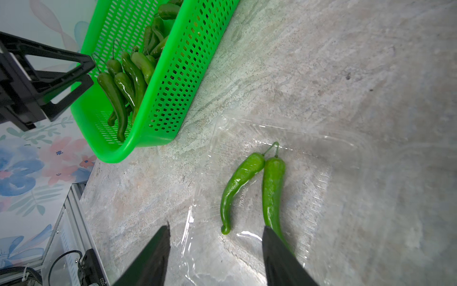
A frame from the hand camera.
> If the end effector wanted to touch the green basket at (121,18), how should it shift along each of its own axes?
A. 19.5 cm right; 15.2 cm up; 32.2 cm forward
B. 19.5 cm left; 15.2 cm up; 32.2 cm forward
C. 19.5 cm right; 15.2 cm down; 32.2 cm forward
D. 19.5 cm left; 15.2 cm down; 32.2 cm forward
B.
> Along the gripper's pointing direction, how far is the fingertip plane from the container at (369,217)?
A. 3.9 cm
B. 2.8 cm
A.
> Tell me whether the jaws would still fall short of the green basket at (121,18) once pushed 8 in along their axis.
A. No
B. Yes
B.
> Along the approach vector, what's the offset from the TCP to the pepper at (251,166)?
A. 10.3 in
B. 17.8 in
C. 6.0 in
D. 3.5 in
D.
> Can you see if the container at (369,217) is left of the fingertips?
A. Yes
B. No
B.
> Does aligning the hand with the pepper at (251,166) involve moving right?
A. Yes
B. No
A.
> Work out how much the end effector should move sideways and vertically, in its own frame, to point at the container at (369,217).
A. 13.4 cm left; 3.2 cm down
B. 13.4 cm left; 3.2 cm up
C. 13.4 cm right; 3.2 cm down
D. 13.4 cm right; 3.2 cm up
C.
